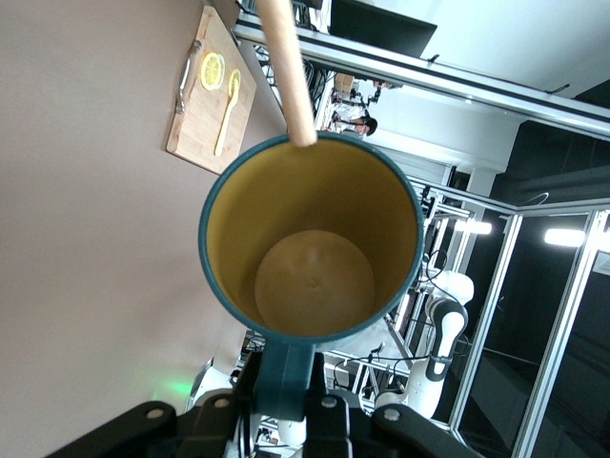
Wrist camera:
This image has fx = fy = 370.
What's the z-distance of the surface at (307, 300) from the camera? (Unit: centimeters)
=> 17.6 cm
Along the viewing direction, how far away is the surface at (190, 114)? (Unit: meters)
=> 0.609 m
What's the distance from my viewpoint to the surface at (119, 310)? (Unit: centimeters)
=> 58.7 cm
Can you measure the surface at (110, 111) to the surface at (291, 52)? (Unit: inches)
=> 16.1 in
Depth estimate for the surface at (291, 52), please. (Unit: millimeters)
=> 111 mm
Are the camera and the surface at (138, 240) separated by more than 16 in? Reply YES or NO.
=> YES
